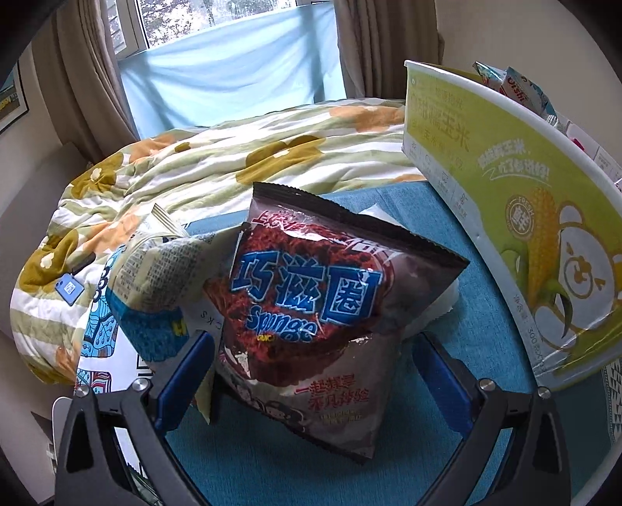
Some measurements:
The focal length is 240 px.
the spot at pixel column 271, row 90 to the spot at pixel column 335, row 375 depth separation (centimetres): 93.9
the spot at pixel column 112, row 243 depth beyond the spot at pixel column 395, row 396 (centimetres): 42.4
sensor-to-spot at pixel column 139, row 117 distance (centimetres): 91.8
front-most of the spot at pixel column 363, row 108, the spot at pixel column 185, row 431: spot at pixel column 185, row 431
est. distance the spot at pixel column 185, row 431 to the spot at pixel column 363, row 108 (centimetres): 93.8
